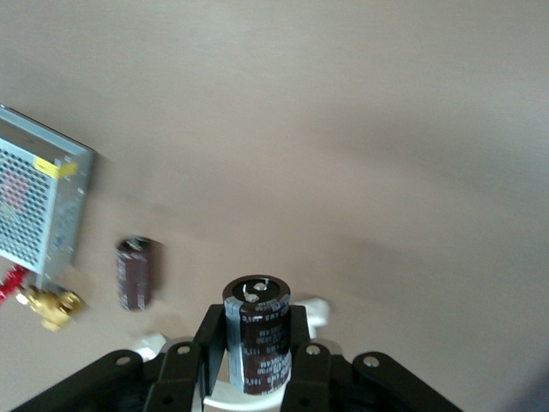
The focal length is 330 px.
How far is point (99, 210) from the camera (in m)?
0.301
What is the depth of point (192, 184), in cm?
27.4
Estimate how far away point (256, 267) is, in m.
0.291
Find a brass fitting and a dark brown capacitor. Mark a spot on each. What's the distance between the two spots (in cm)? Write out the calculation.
Brass fitting: pixel (51, 306), depth ≈ 32.6 cm
Dark brown capacitor: pixel (258, 335), depth ≈ 13.8 cm
Difference in the image plane ≈ 22.0 cm
Depth difference = 32.6 - 13.8 = 18.8 cm
Total distance = sqrt(difference in the image plane^2 + depth difference^2) = sqrt(22.0^2 + 18.8^2) = 28.9 cm
